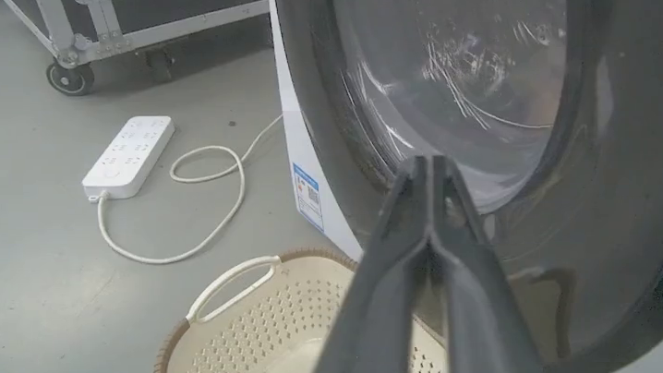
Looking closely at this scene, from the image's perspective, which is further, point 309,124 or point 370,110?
point 309,124

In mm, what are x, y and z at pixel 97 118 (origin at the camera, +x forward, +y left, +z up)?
(1167, 547, 164)

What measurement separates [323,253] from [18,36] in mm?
1541

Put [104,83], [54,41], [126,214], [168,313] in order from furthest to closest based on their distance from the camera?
[104,83], [54,41], [126,214], [168,313]

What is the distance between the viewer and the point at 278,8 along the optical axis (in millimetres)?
506

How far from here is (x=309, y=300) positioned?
632mm

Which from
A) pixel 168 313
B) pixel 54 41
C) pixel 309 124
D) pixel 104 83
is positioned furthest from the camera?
pixel 104 83

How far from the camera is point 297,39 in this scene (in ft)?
1.641

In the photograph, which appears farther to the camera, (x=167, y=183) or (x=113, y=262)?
(x=167, y=183)

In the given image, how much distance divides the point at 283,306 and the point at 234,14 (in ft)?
2.916

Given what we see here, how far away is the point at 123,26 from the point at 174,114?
0.736ft

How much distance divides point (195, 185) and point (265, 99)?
1.124 ft

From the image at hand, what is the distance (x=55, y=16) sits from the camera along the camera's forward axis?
1002 millimetres

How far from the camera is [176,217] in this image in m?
0.883

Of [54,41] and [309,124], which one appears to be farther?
[54,41]

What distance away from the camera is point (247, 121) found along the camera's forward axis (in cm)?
112.1

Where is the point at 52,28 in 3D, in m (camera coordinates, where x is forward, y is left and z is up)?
(1.011, 0.573, 0.330)

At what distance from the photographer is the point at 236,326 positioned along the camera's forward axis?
1.919 ft

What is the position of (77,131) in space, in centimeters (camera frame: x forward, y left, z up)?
(113.4, 57.3, 12.9)

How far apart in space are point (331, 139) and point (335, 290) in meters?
0.209

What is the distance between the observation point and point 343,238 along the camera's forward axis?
0.712 meters

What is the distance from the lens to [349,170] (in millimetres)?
498

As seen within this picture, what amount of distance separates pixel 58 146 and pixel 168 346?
0.765 metres
